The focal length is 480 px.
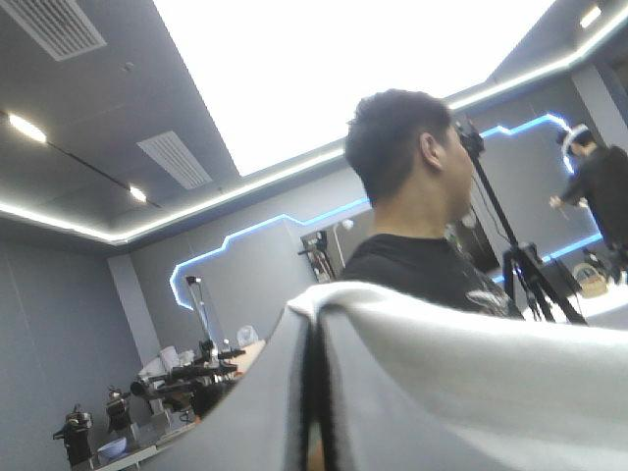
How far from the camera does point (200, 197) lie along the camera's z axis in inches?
160.14

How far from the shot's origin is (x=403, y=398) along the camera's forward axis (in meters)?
0.076

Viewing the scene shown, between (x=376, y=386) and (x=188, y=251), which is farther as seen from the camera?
(x=188, y=251)

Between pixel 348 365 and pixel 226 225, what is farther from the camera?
pixel 226 225

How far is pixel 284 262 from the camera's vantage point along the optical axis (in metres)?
4.062

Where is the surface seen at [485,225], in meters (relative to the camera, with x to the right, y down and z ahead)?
(1.295, 0.102, 3.605)

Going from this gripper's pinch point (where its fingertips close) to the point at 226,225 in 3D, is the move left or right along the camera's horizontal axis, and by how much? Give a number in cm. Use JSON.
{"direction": "left", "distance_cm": 72.9}

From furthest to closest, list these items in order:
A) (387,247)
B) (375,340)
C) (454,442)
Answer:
(387,247)
(375,340)
(454,442)

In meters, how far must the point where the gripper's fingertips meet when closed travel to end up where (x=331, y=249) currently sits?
3.839

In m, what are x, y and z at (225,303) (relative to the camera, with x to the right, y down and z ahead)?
(-0.712, 0.775, 4.071)

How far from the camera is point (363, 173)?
73.3 centimetres

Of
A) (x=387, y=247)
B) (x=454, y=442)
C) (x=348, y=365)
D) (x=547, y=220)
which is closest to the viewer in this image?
(x=454, y=442)

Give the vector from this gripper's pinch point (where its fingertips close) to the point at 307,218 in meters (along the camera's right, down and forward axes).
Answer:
(-0.023, 0.027, 3.978)

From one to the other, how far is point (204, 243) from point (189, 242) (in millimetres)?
135

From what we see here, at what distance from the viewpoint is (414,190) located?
69.1 centimetres

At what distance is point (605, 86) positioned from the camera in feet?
12.616

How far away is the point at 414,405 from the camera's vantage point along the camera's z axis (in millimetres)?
74

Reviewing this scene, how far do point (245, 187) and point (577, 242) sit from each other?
261.9 cm

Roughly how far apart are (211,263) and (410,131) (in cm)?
365.3

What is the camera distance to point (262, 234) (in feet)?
13.584

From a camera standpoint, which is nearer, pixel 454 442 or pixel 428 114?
pixel 454 442

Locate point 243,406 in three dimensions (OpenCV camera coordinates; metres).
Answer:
(-0.010, 0.030, 0.075)

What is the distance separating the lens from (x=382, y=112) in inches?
27.77

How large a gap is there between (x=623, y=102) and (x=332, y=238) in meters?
2.481

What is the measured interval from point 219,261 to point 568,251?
2.770 metres

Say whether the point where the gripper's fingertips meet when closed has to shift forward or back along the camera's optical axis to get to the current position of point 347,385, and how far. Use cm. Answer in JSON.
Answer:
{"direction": "back", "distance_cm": 4.0}

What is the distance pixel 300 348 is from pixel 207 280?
4.175 m
